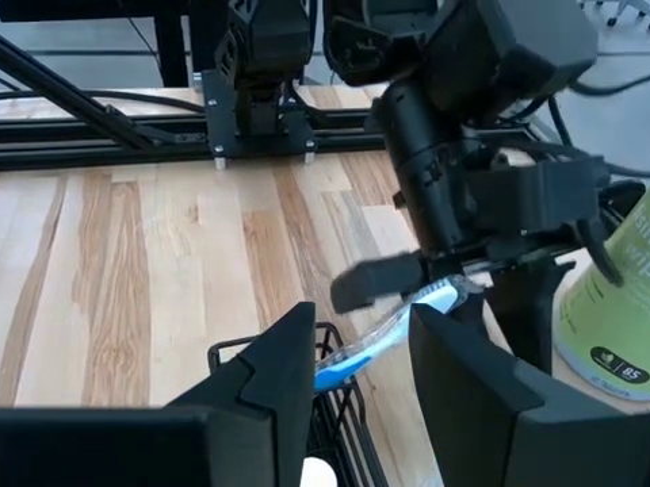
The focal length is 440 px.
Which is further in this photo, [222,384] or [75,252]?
[75,252]

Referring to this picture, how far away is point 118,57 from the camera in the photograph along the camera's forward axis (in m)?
2.51

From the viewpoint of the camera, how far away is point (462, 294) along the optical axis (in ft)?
0.77

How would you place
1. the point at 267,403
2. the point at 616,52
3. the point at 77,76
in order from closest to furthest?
the point at 267,403
the point at 77,76
the point at 616,52

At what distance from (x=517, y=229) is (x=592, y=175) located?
0.04 m

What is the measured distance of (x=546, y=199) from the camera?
0.21m

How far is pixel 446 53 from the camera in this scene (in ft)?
0.76

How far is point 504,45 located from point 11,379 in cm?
38.0

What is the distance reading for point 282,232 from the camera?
0.45 m

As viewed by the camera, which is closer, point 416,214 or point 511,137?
point 416,214

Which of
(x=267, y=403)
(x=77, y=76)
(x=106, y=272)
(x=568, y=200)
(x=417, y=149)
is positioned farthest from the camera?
(x=77, y=76)

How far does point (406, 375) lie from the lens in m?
0.35

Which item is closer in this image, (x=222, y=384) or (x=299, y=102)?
(x=222, y=384)

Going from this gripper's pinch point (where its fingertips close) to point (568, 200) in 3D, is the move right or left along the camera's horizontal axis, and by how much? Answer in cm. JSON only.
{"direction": "right", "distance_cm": 10.7}

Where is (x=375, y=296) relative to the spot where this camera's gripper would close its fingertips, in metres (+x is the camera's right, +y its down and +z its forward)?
(0.016, 0.007, 0.108)

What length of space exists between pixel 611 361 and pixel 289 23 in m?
0.40

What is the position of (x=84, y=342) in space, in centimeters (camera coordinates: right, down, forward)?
(-18.9, 7.8, 34.1)

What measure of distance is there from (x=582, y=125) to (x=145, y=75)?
2536 millimetres

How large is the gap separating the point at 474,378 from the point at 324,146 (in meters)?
0.51

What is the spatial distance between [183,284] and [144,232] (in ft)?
0.27

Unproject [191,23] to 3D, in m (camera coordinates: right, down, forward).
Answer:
(-0.234, -0.386, 0.766)

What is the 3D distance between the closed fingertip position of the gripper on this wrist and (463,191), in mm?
161

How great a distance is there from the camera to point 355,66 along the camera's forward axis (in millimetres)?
280

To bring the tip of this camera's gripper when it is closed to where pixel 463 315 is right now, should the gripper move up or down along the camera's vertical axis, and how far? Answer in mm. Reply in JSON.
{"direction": "down", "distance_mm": 21}

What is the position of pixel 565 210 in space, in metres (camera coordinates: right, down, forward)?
(0.115, -0.016, 0.211)

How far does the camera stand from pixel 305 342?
0.08m

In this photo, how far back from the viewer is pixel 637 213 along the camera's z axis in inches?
12.14
